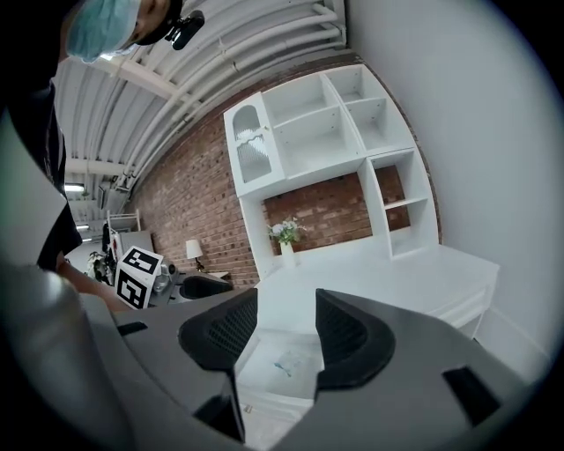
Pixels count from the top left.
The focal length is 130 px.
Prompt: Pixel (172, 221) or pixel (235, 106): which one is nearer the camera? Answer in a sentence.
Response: When pixel (172, 221) and pixel (235, 106) are compared by distance to the camera, the closer is pixel (235, 106).

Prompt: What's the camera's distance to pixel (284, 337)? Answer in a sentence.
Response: The distance between the lens and pixel (284, 337) is 423 mm.

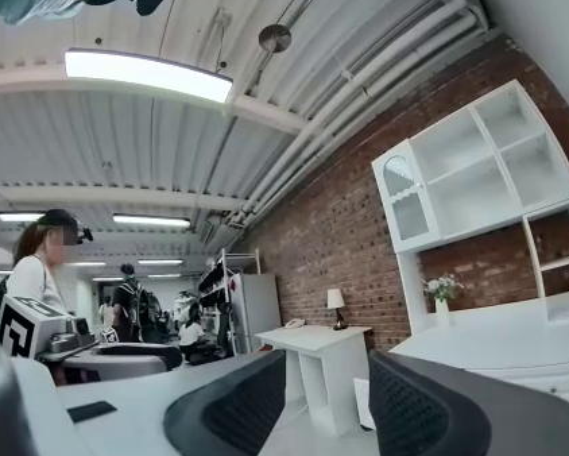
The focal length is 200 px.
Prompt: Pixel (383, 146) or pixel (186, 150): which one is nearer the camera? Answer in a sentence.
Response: When pixel (383, 146) and pixel (186, 150) are compared by distance to the camera, the closer is pixel (383, 146).

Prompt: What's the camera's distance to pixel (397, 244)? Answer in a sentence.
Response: The distance between the lens and pixel (397, 244) is 1090 mm.

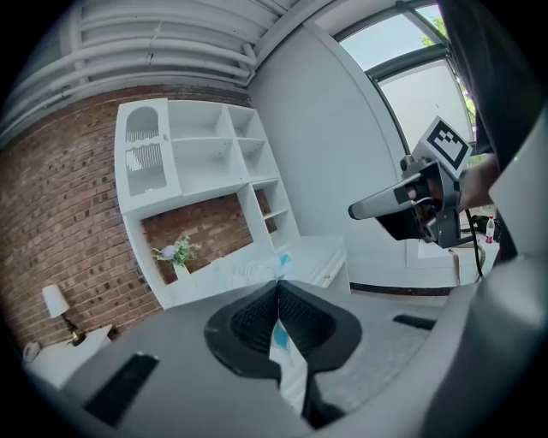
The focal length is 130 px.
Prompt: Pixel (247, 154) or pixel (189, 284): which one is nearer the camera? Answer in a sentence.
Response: When pixel (247, 154) and pixel (189, 284) are compared by distance to the camera, the closer is pixel (189, 284).

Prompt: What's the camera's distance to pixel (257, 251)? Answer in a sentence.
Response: The distance between the lens and pixel (257, 251) is 1021 mm.

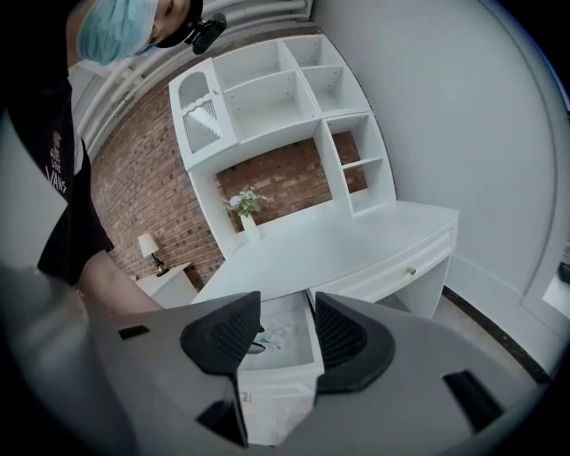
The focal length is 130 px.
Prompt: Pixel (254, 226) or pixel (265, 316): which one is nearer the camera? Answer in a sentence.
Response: When pixel (254, 226) and pixel (265, 316) are compared by distance to the camera, the closer is pixel (265, 316).

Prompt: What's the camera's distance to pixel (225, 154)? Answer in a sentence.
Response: The distance between the lens and pixel (225, 154) is 595 mm.

